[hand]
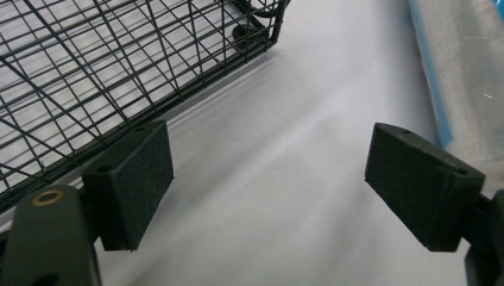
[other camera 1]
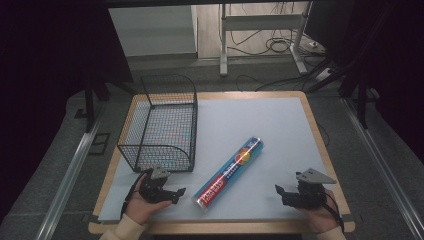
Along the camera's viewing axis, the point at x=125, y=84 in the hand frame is 124 mm out.
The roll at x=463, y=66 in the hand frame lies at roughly 106 mm from the camera.
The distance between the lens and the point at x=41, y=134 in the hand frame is 113 mm.
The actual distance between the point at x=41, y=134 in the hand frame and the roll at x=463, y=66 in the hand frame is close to 183 mm.
